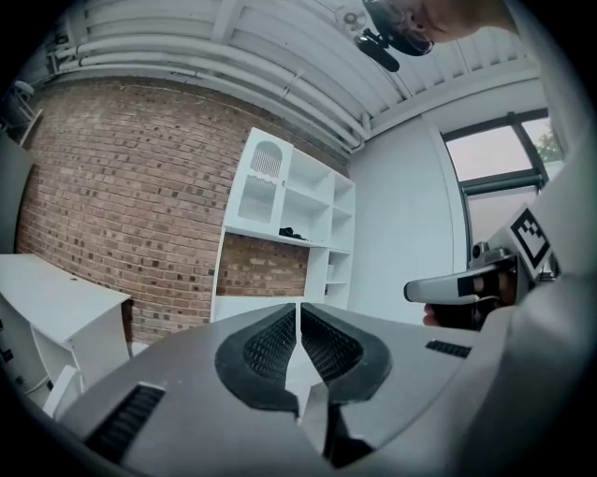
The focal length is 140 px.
The depth at the point at (254, 301) is 92.6 centimeters.
The point at (399, 269) is at a depth of 107.8 centimeters.
The point at (407, 147) appears at a camera distance of 112.4 centimeters.
The camera sees the point at (375, 193) at a depth of 139.9 centimeters.
From the lens, the point at (379, 141) is about 141.9 centimeters away.
